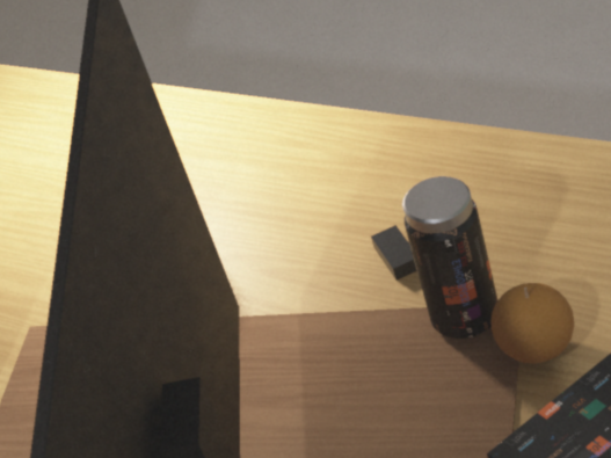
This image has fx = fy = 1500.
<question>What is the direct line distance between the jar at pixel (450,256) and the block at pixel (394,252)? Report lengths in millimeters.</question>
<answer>About 157 mm, straight-line.</answer>
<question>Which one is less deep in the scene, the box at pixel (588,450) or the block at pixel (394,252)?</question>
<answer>The box is nearer.</answer>
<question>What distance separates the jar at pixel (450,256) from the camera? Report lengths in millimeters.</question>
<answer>Looks like 1223 mm.</answer>
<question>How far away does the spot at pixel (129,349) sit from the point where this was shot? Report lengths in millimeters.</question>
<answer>About 890 mm from the camera.</answer>
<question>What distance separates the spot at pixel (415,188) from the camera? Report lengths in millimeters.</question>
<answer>I'd say 1234 mm.</answer>
